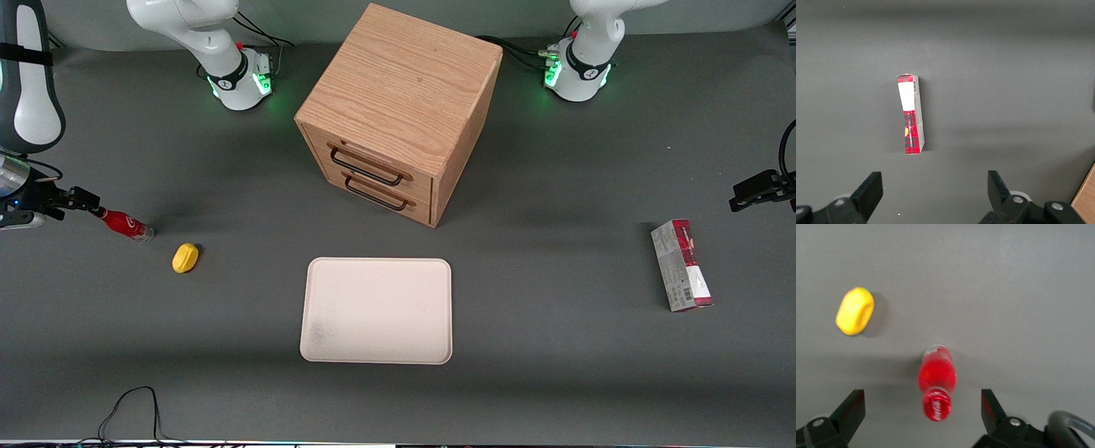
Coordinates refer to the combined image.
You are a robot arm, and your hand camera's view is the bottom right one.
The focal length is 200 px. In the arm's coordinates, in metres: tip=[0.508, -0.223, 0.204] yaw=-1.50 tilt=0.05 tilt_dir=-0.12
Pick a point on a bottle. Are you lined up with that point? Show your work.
Bottle: at (936, 381)
Spot straight below the gripper: (925, 357)
Error right in the picture ≈ 0.014 m
Error up in the picture ≈ -0.013 m
Picture right, in the arm's axes = (cos(yaw), sin(yaw)) = (cos(-1.50), sin(-1.50)) = (0.071, -0.997)
Picture up, in the arm's axes = (-sin(yaw), cos(yaw)) = (0.997, 0.071)
Move = error right × picture right + error up × picture up = 0.014 × (0.071, -0.997) + (-0.013) × (0.997, 0.071) = (-0.012, -0.015) m
New position = tip + move = (0.508, -0.223) + (-0.012, -0.015) = (0.496, -0.238) m
Length of the move = √((-0.012)² + (-0.015)²) = 0.019 m
Lined up (within 0.02 m)? 0.019 < 0.02, so yes
